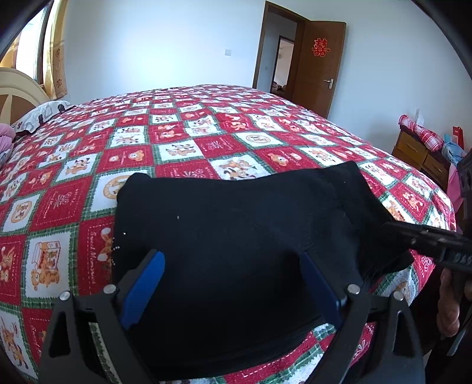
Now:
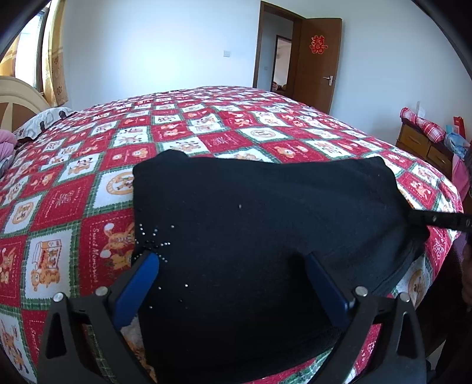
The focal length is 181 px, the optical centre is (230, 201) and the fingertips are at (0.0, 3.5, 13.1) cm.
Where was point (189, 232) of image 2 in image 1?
[180, 241]
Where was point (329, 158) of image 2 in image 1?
[322, 166]
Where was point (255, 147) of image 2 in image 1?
[249, 154]
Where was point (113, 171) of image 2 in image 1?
[110, 174]
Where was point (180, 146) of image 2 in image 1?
[176, 150]
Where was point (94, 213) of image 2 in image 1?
[91, 217]
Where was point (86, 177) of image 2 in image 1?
[83, 178]
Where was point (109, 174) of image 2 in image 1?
[106, 177]
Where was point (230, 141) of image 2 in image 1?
[225, 146]
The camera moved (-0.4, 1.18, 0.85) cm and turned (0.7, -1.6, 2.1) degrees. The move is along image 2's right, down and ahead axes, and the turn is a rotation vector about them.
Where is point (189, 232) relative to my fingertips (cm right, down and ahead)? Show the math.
Same point in image 1: (180, 241)
Lens distortion: too large to triangulate
Depth ≈ 12.2 cm
Right of the camera = (x - centre x) · depth / focal length = (189 - 230) · 12.2 / 181 = -2.8 cm
Down from the camera = (y - centre y) · depth / focal length = (232 - 201) · 12.2 / 181 = 2.1 cm
From the fingertips = (right, down, depth) - fingertips = (-2.8, 2.1, 12.2) - (0.0, 3.5, 13.1) = (-2.8, -1.4, -0.9) cm
Between the fingers? maybe
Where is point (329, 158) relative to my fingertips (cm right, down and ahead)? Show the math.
Same point in image 1: (322, 166)
Lens distortion: too large to triangulate
Depth ≈ 27.6 cm
Right of the camera ≈ 17.3 cm
Down from the camera ≈ -7.5 cm
From the fingertips = (right, down, depth) - fingertips = (17.3, -7.5, 27.6) - (0.0, 3.5, 13.1) = (17.3, -11.0, 14.5) cm
Between the fingers? no
